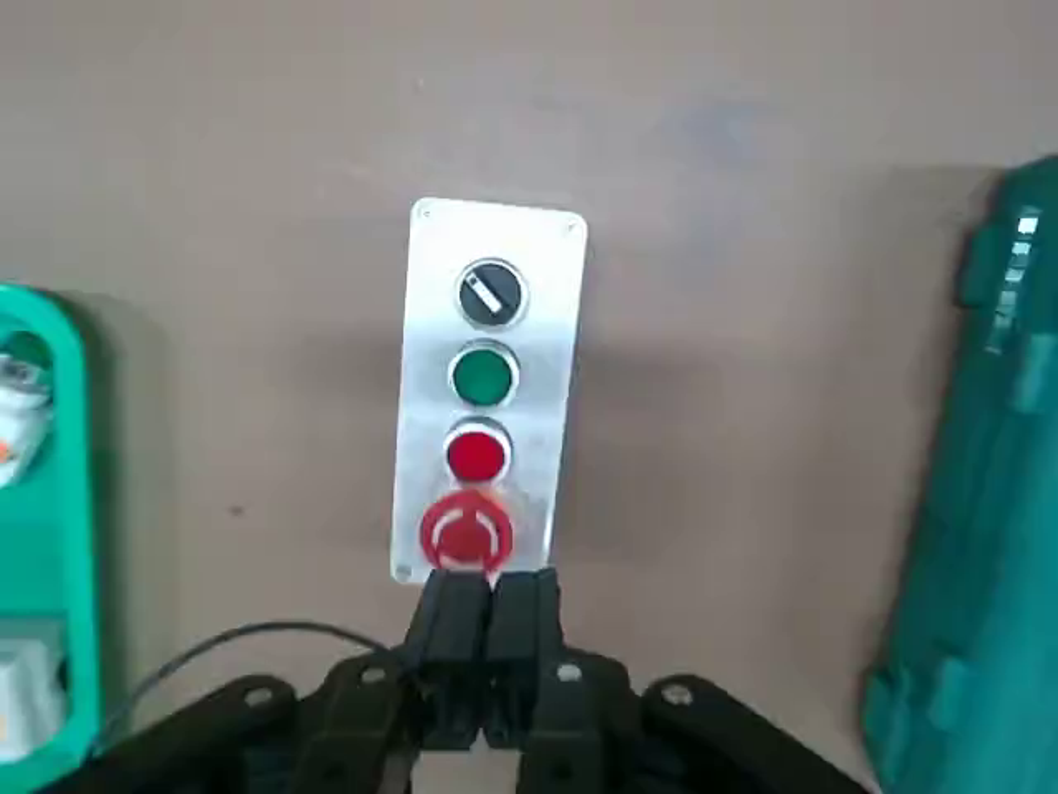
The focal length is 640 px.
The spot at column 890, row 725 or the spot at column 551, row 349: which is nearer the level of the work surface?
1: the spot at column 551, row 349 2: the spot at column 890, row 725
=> 2
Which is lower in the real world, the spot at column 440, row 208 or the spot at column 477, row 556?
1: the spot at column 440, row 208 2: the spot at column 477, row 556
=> 1
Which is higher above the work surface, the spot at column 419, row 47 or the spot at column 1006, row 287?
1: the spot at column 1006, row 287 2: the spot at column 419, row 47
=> 1
